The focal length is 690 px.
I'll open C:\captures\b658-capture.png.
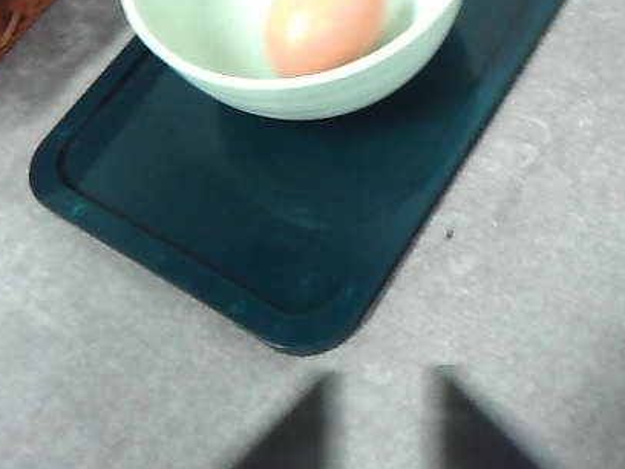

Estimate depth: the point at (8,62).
About 349 mm.
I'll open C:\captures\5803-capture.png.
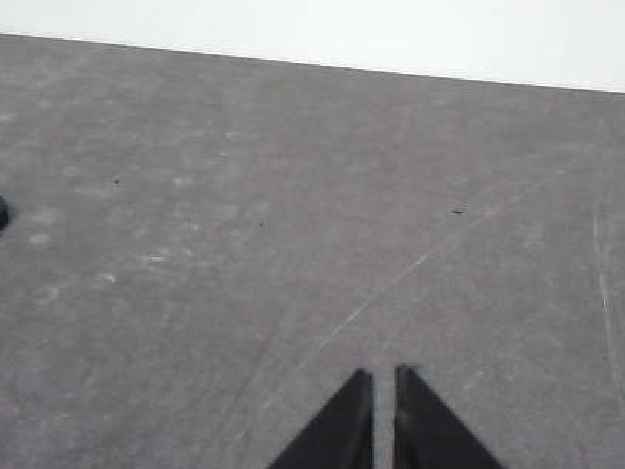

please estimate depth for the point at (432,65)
The camera is 689 mm from the point at (432,65).
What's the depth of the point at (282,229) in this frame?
The camera is 428 mm from the point at (282,229).
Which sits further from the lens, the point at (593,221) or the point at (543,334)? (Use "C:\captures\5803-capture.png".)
The point at (593,221) is the farther one.
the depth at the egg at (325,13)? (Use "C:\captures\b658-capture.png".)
I'd estimate 261 mm.
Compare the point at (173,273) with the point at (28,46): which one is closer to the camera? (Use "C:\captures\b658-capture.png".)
Pretty sure it's the point at (173,273).
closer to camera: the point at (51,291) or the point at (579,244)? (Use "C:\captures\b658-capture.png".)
That would be the point at (579,244).
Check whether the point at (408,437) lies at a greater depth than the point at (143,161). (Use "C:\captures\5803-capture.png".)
No.
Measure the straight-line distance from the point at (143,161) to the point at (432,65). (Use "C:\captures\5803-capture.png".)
About 328 mm apart.
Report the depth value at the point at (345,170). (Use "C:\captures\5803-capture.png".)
Depth: 503 mm.
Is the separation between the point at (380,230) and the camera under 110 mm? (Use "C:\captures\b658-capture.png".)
No.
